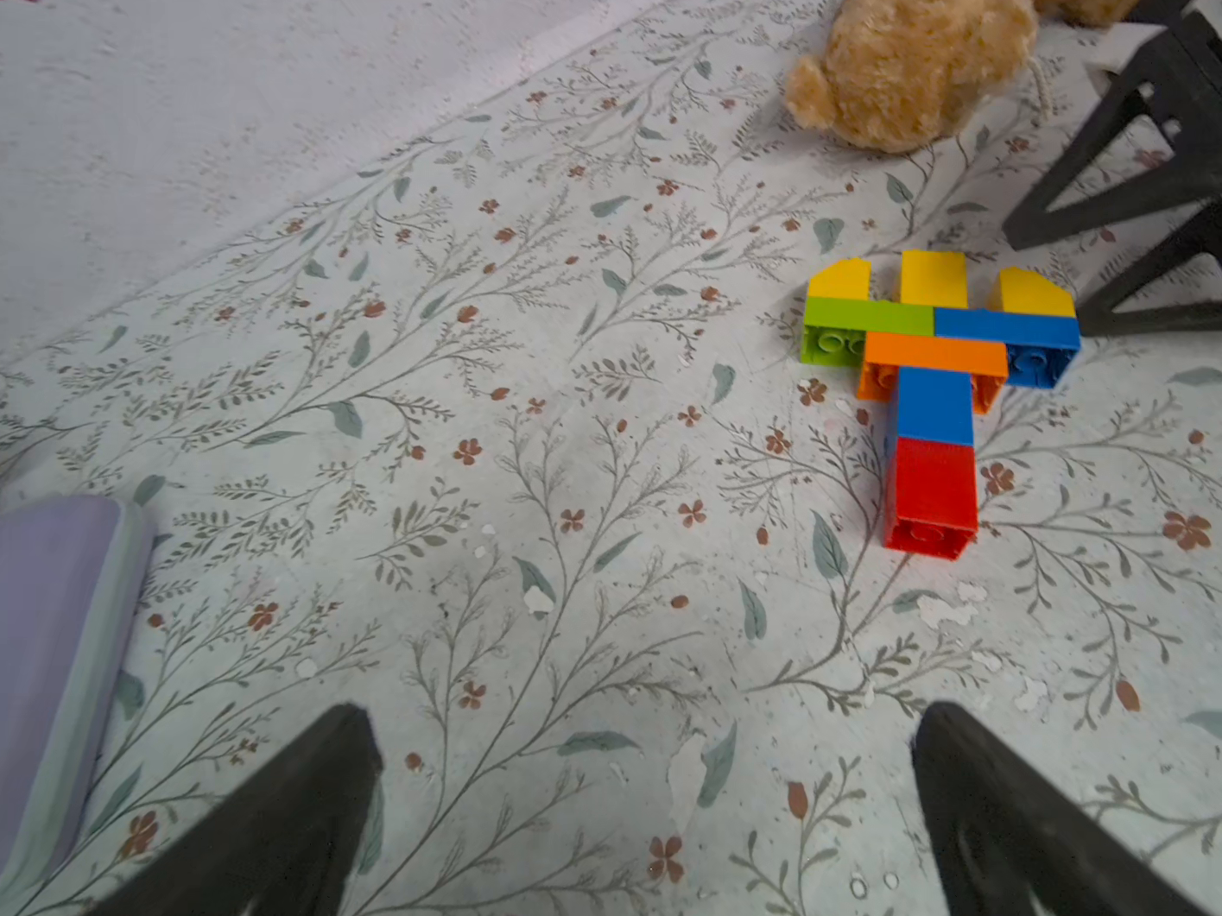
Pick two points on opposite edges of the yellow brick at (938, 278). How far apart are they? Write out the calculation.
True size ≈ 3.3 cm
Opposite edges: (901, 277), (966, 280)
Size in the image = √((966 − 901)² + (280 − 277)²) = 65 px
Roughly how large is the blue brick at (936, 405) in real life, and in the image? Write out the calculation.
True size ≈ 3.3 cm
Opposite edges: (896, 400), (972, 410)
Size in the image = √((972 − 896)² + (410 − 400)²) = 77 px
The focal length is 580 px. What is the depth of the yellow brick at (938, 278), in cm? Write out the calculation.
Distance = focal length × true size / size in the image = 580 × 3.3 / 65 = 29.4 cm
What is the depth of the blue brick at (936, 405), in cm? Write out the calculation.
Distance = focal length × true size / size in the image = 580 × 3.3 / 77 = 24.9 cm
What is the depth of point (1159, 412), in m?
0.278
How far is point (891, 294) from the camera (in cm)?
33.9
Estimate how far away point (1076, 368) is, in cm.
29.7
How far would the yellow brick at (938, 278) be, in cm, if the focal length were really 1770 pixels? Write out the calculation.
Distance = focal length × true size / size in the image = 1770 × 3.3 / 65 = 89.9 cm
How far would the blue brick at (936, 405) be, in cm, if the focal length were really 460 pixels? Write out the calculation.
Distance = focal length × true size / size in the image = 460 × 3.3 / 77 = 19.7 cm
